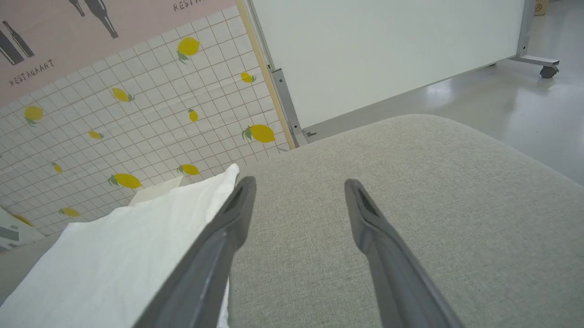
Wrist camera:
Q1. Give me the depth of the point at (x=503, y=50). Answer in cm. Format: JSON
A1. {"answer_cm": 100}

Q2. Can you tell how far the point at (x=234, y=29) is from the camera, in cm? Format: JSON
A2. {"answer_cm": 68}

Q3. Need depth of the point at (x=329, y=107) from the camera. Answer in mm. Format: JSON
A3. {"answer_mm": 1054}

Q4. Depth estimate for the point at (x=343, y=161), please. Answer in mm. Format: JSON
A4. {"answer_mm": 325}

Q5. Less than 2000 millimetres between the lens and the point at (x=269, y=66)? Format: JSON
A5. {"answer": true}

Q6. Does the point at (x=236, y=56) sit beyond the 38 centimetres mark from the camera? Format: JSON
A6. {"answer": true}

